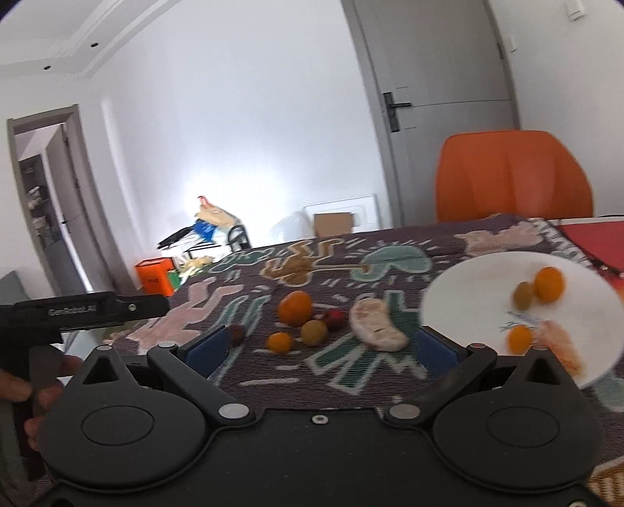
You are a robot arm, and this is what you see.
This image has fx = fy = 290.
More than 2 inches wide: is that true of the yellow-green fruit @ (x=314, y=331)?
nope
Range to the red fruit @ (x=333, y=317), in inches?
approximately 12.0 inches
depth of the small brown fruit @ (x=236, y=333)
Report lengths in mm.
approximately 314 millimetres
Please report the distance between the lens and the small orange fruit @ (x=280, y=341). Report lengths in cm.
approximately 28.8 centimetres
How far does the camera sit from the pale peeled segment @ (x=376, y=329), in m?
approximately 0.272 metres
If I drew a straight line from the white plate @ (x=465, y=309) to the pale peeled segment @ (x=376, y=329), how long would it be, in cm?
approximately 9.2 centimetres
